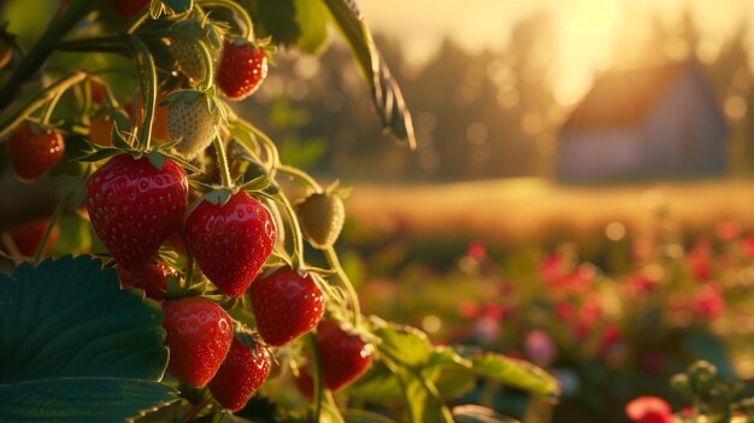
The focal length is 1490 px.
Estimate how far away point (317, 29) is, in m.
0.602
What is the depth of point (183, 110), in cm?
56.9
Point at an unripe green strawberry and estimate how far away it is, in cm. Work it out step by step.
Pixel: (192, 122)
Endpoints: (189, 90), (195, 157)
Apparent size = √((195 − 189)² + (157 − 90)²) = 67 px
Real size ≈ 2.5 cm
Distance from the camera = focal length × real size ÷ apparent size = 1490 × 2.5 ÷ 67 = 55.6 cm
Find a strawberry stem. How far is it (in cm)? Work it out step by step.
Pixel: (146, 88)
Endpoints: (140, 39), (148, 150)
Apparent size = √((148 − 140)² + (150 − 39)²) = 111 px
Real size ≈ 4.3 cm
Distance from the camera = focal length × real size ÷ apparent size = 1490 × 4.3 ÷ 111 = 57.7 cm
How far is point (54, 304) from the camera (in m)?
0.569
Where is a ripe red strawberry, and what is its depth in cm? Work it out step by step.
Pixel: (135, 206)
Endpoints: (119, 263), (148, 160)
Apparent size = √((148 − 119)² + (263 − 160)²) = 107 px
Real size ≈ 4.1 cm
Distance from the camera = focal length × real size ÷ apparent size = 1490 × 4.1 ÷ 107 = 57.1 cm
